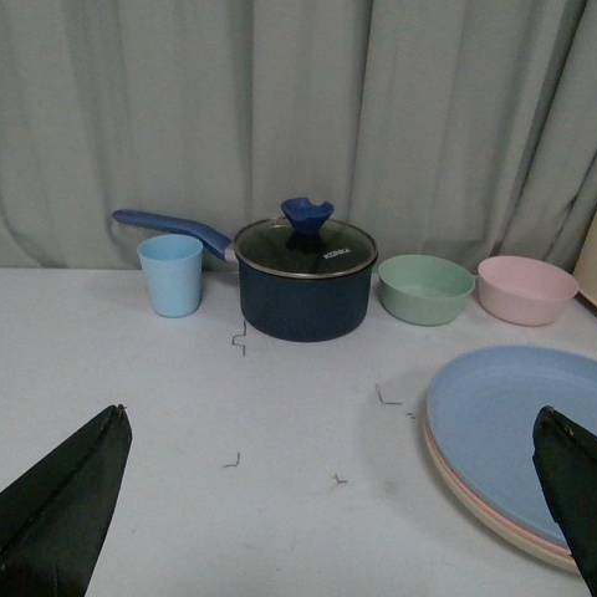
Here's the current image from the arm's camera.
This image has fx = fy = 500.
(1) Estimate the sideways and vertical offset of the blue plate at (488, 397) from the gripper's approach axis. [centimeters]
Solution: Right 19.5 centimeters, down 24.3 centimeters.
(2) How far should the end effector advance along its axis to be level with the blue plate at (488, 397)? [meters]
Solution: 0.288 meters.
